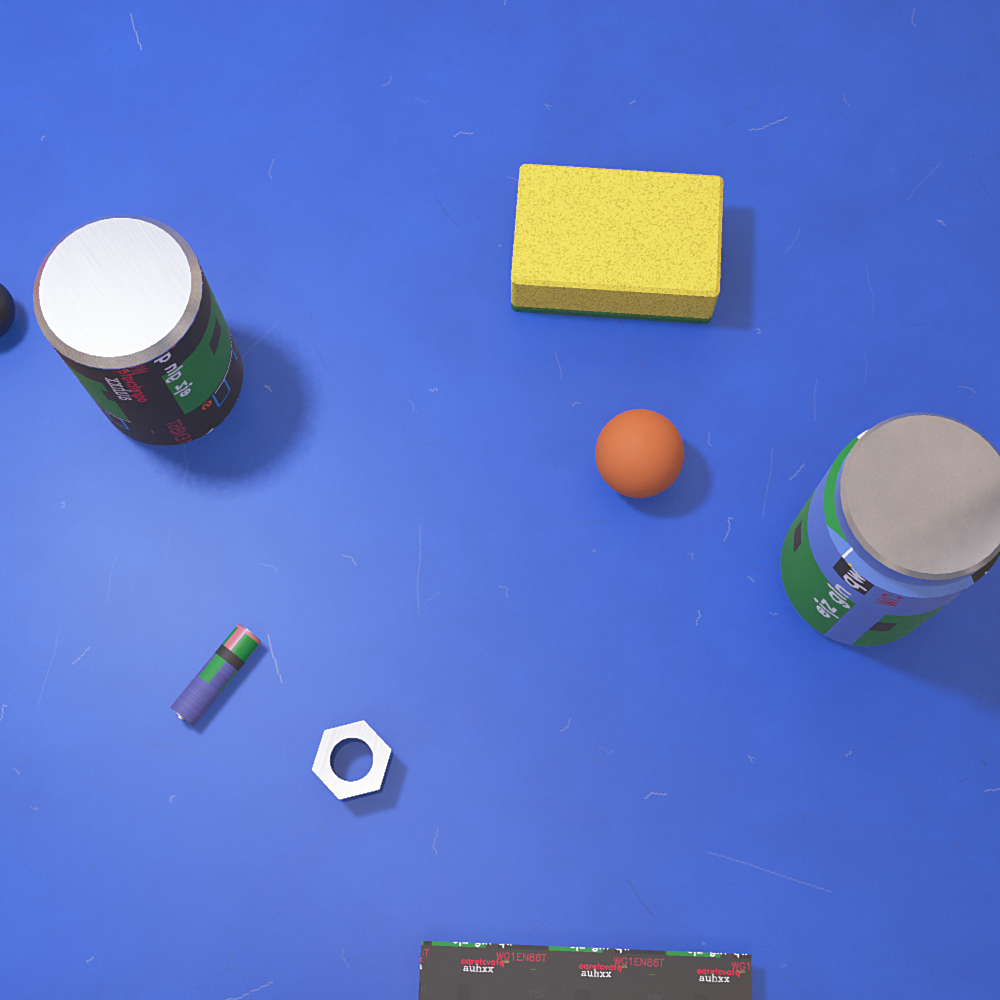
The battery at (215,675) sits 67.8 cm from the camera.
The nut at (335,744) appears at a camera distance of 66.5 cm.
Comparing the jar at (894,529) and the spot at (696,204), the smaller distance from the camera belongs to the jar at (894,529).
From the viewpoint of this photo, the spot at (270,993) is 65.0 cm away.
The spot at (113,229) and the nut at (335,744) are 25.1 cm apart.
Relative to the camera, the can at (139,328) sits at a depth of 62.5 cm.
